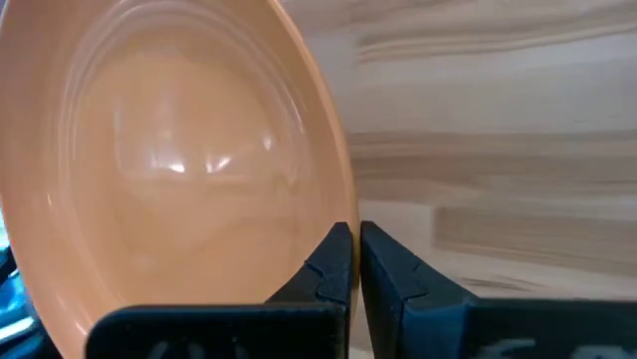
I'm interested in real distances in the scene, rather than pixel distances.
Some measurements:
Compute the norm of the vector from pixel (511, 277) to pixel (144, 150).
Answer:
Close to 24 centimetres.
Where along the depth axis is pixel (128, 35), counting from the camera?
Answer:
About 16 centimetres.
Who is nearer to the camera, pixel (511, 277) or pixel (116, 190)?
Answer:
Pixel (116, 190) is closest.
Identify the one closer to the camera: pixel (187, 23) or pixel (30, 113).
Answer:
Pixel (187, 23) is closest.
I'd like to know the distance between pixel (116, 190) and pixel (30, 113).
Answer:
Looks like 6 centimetres.
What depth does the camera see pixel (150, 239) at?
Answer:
The camera is 18 centimetres from pixel (150, 239).
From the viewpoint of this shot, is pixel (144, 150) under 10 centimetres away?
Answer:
nope
